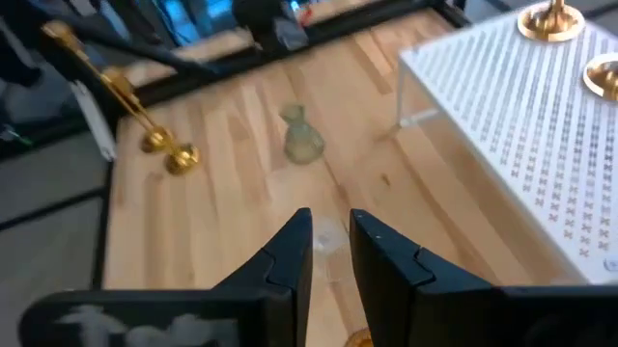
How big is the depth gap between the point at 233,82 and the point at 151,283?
About 23 cm.
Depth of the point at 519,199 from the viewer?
About 27 cm.
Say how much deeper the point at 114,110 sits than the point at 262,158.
About 12 cm.
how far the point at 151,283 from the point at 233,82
About 42 cm.
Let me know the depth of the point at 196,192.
About 53 cm.
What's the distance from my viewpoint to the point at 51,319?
About 3 cm.
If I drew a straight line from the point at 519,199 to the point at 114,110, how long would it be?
About 73 cm.
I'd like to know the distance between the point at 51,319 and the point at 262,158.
About 51 cm.
